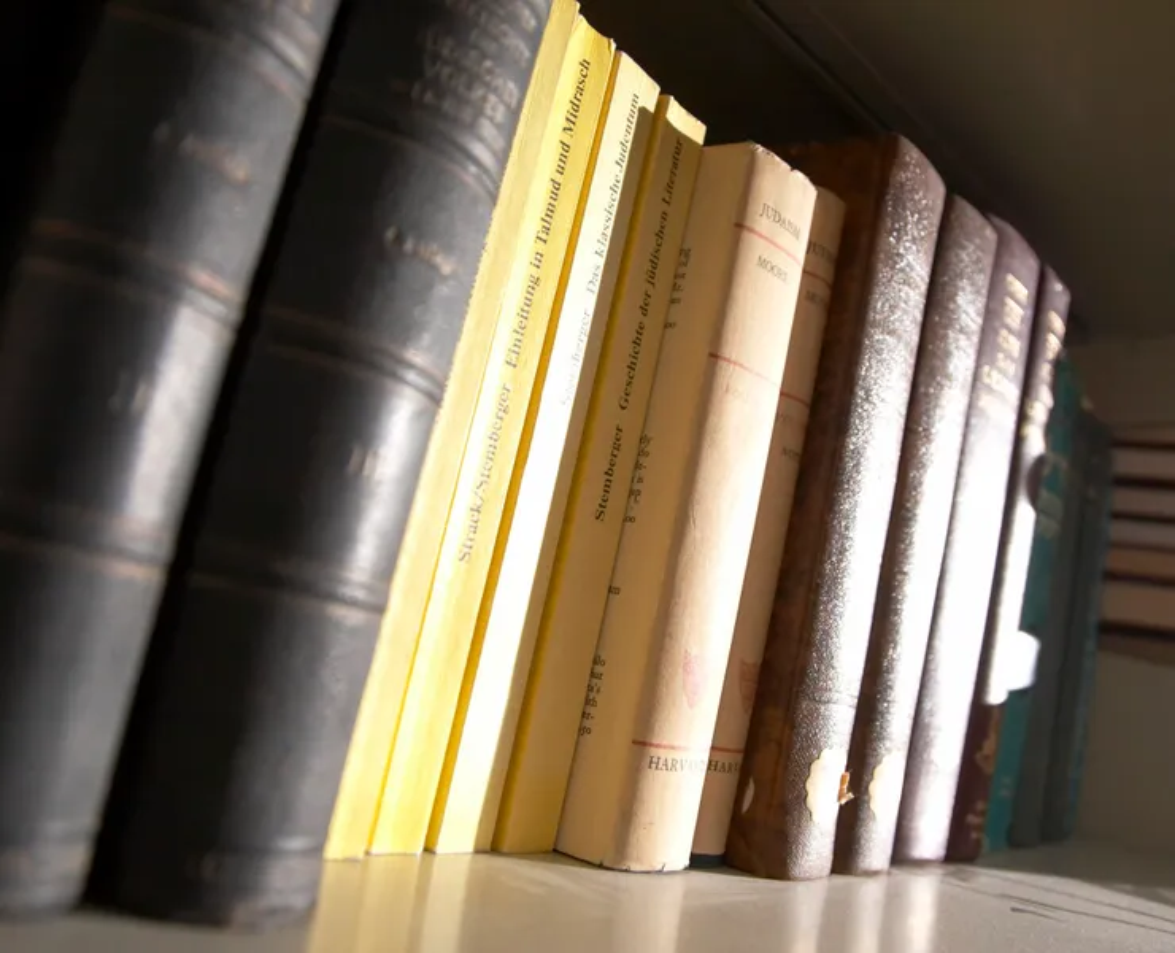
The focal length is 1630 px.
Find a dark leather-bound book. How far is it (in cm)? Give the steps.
Location: (840, 510)
Endpoints: (777, 872), (891, 135)
Span in pixels = √((891 - 777)² + (872 - 135)²) = 746 px
Real span ≈ 23.6 cm
Depth = focal length · real span / span in pixels = 1630 · 23.6 / 746 = 51.6 cm
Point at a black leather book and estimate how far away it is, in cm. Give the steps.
Location: (969, 553)
Endpoints: (916, 858), (1021, 239)
Span in pixels = √((1021 - 916)² + (858 - 239)²) = 628 px
Real span ≈ 21.9 cm
Depth = focal length · real span / span in pixels = 1630 · 21.9 / 628 = 56.8 cm
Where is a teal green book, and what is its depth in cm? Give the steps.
Location: (1036, 596)
Endpoints: (993, 848), (1069, 362)
Span in pixels = √((1069 - 993)² + (848 - 362)²) = 492 px
Real span ≈ 19.4 cm
Depth = focal length · real span / span in pixels = 1630 · 19.4 / 492 = 64.3 cm
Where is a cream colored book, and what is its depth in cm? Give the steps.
Location: (491, 450)
Endpoints: (396, 850), (593, 30)
Span in pixels = √((593 - 396)² + (850 - 30)²) = 843 px
Real span ≈ 23.6 cm
Depth = focal length · real span / span in pixels = 1630 · 23.6 / 843 = 45.6 cm
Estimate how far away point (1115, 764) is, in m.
0.76
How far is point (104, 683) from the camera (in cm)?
36.5
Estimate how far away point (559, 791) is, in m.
0.48
